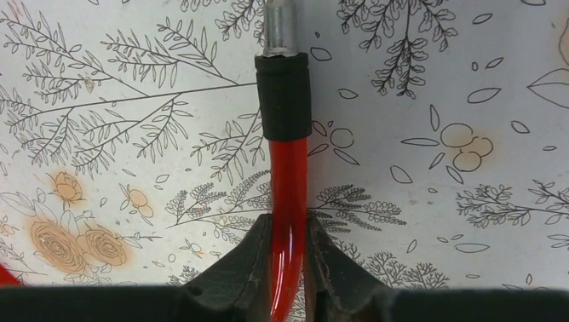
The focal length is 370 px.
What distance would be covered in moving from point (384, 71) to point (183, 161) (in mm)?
90

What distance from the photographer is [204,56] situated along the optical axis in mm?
131

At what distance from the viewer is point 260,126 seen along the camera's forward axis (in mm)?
137

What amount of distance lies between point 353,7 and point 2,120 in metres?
0.176

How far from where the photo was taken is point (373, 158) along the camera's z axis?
12.8cm

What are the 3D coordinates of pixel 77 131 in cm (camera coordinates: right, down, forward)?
(-9.4, -1.3, 17.0)

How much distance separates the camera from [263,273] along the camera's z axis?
3.51 inches

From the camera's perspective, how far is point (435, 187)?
0.411 feet

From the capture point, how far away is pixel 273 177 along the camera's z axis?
13.4 cm

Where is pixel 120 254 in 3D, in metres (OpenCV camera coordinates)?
(-0.092, 0.052, 0.205)

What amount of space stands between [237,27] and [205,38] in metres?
0.013

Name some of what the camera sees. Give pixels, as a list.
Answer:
- red cable (288, 182)

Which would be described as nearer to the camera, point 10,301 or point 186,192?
point 10,301

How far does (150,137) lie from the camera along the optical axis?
0.157 metres

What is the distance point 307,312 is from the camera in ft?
0.548

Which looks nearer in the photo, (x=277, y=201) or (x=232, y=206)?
(x=277, y=201)

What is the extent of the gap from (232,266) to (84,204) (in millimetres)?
139

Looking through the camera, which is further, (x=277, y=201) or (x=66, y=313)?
(x=277, y=201)
